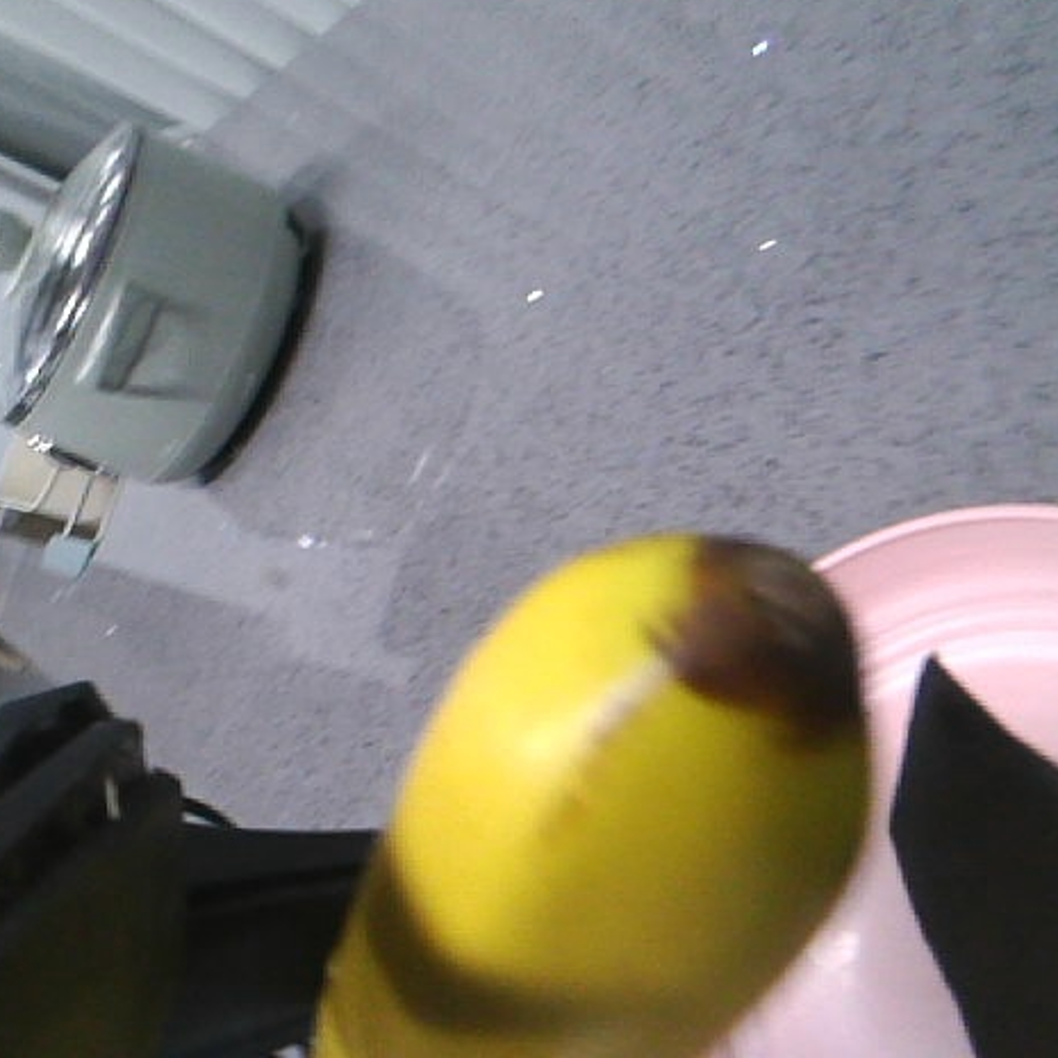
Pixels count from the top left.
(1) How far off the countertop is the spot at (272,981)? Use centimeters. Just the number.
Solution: 16.3
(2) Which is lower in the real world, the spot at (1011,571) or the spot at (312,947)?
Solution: spot at (1011,571)
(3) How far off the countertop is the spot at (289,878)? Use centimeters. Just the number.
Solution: 16.8
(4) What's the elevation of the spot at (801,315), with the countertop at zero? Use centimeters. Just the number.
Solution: 0.0
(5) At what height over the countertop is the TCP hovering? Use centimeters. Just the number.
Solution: 17.0
